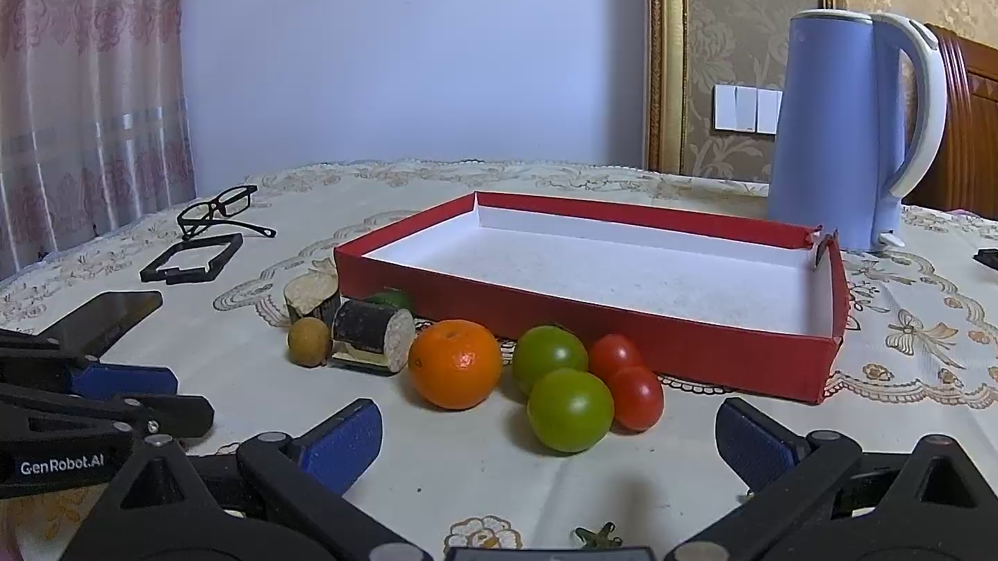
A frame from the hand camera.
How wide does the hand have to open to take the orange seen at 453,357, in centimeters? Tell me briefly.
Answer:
The orange seen at 453,357 measures 4.3 centimeters across.
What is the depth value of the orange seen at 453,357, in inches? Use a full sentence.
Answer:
Looking through the camera, the orange seen at 453,357 is about 8.8 inches away.
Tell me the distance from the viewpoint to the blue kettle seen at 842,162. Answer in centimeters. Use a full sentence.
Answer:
From where the picture was taken, the blue kettle seen at 842,162 is about 42.0 centimeters away.
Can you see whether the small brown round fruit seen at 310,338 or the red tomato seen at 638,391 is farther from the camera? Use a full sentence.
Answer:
In terms of distance to the camera, between the small brown round fruit seen at 310,338 and the red tomato seen at 638,391 the larger belongs to the small brown round fruit.
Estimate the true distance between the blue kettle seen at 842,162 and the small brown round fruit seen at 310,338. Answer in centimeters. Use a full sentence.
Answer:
The blue kettle seen at 842,162 and the small brown round fruit seen at 310,338 sit about 45.5 centimeters from each other.
